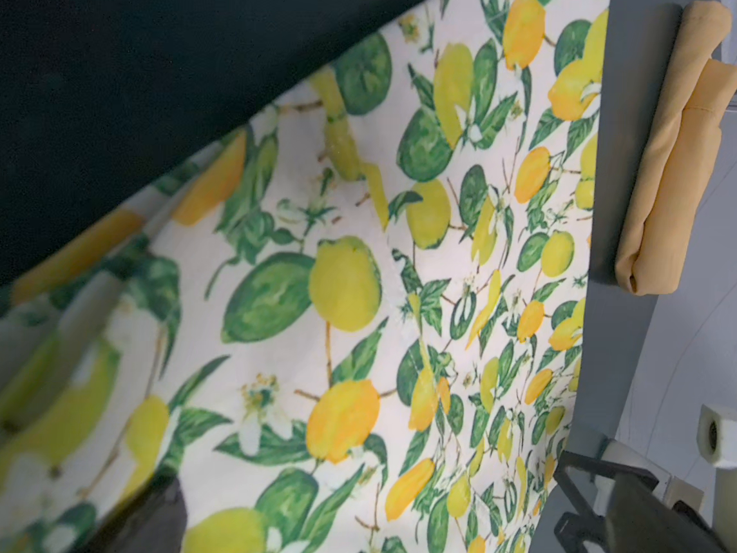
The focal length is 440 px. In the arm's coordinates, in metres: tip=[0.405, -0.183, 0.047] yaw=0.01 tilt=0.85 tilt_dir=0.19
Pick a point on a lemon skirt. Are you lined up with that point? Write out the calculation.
Lemon skirt: pixel (303, 334)
Spot straight below the gripper: (275, 423)
Error right in the image ≈ 0.012 m
Error up in the image ≈ 0.021 m
Image right, in the arm's axes = (cos(yaw), sin(yaw)) = (cos(0.01), sin(0.01)) = (1.000, 0.010)
Image up, in the arm's axes = (-sin(yaw), cos(yaw)) = (-0.010, 1.000)
Move = error right × image right + error up × image up = 0.012 × (1.000, 0.010) + 0.021 × (-0.010, 1.000) = (0.012, 0.021) m
New position = tip + move = (0.405, -0.183) + (0.012, 0.021) = (0.417, -0.162) m
Length of the move = √(0.012² + 0.021²) = 0.024 m
Lined up (within 0.02 m)? 0.024 ≥ 0.02, so no
